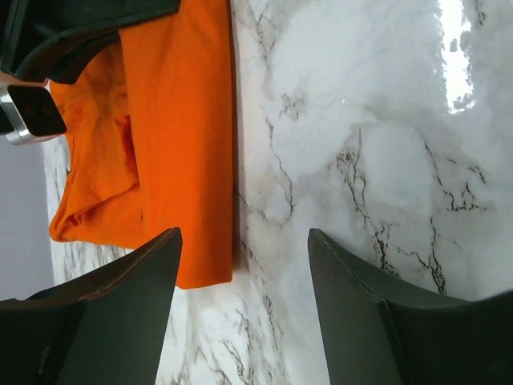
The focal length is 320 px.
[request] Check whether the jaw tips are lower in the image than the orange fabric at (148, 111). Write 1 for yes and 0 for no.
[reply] 1
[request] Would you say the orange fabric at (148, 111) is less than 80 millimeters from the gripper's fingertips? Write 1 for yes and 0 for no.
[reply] 0
